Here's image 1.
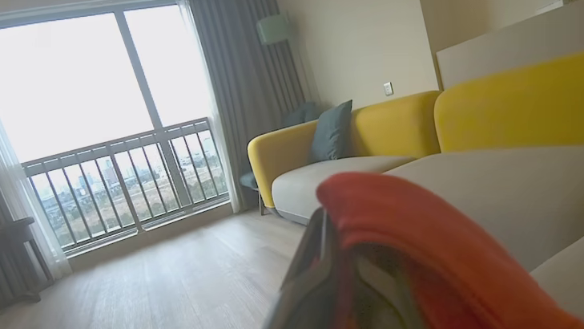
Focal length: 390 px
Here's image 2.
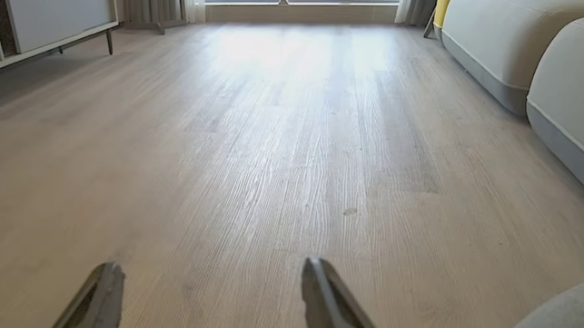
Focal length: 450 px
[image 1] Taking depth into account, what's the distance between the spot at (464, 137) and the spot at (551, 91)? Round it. 0.5m
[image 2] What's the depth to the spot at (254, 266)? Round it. 0.8m
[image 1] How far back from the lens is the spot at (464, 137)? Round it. 1.8m
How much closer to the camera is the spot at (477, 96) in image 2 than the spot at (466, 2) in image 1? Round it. 0.6m
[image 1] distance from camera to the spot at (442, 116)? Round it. 2.0m
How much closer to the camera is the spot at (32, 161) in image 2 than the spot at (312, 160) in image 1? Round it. 1.8m
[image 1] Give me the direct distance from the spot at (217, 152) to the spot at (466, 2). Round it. 2.5m
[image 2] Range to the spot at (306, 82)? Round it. 1.9m
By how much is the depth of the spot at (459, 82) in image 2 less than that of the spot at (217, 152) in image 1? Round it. 1.9m
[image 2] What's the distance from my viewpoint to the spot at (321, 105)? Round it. 1.7m
